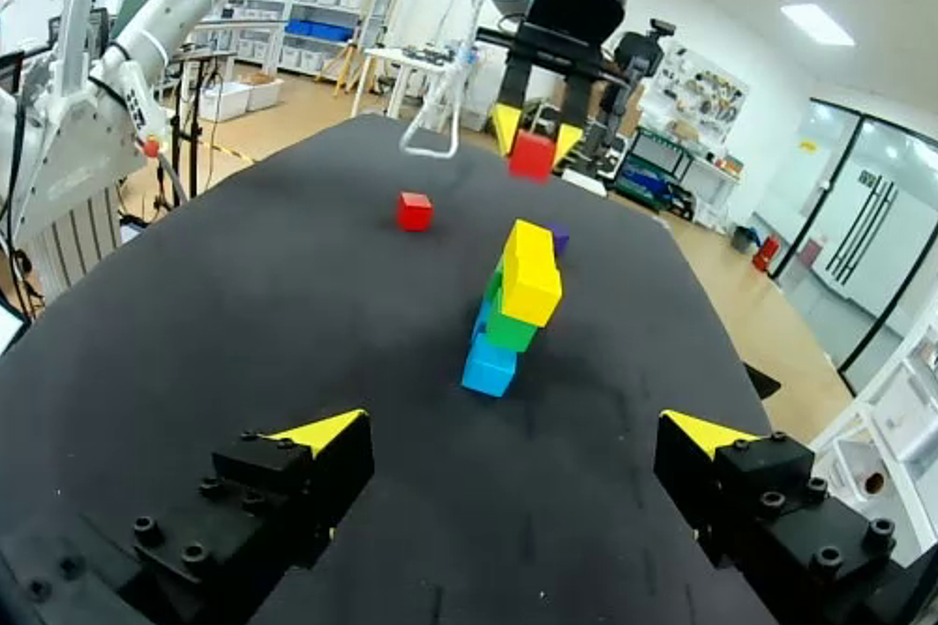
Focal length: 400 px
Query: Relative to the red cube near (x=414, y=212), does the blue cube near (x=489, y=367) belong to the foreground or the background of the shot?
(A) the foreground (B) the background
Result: A
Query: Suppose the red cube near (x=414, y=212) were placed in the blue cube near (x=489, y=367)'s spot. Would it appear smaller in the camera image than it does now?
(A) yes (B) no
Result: B
